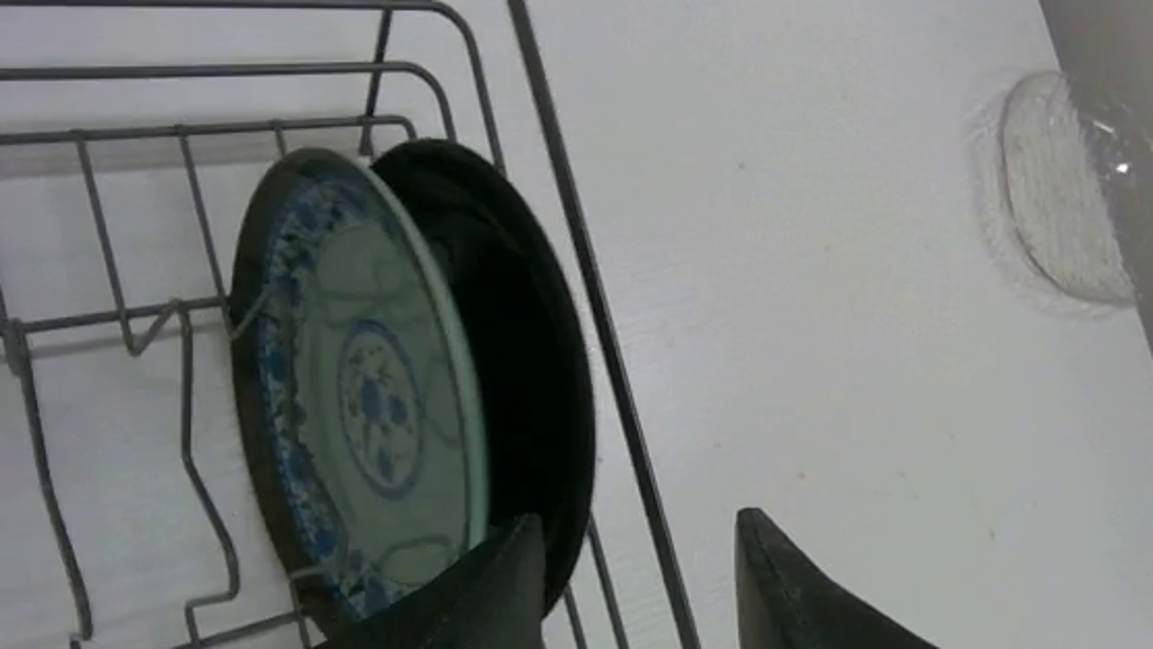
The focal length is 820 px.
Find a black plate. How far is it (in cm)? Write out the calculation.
Pixel: (490, 245)
Endpoints: (441, 140), (579, 550)
Size in the image = √((579 - 441)² + (550 - 140)²) = 433 px
Real size ≈ 11.3 cm
Distance from the camera = focal length · real size / size in the image = 820 · 11.3 / 433 = 21.4 cm
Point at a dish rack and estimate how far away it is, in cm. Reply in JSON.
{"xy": [139, 324], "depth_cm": 28.2}
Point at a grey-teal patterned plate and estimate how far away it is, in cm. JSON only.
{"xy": [357, 386], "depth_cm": 24.2}
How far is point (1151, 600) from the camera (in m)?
0.48
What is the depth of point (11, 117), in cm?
27.6
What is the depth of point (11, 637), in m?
0.25
